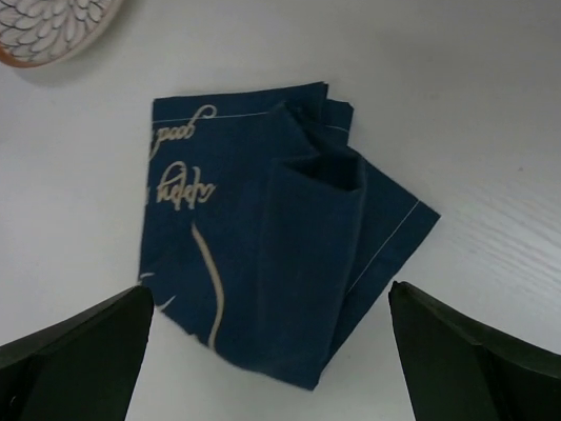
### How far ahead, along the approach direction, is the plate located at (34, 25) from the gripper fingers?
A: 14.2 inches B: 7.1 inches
A

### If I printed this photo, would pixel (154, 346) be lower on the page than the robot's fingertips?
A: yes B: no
A

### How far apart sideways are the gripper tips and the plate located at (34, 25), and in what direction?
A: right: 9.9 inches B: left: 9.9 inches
B

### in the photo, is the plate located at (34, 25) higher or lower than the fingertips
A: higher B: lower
A

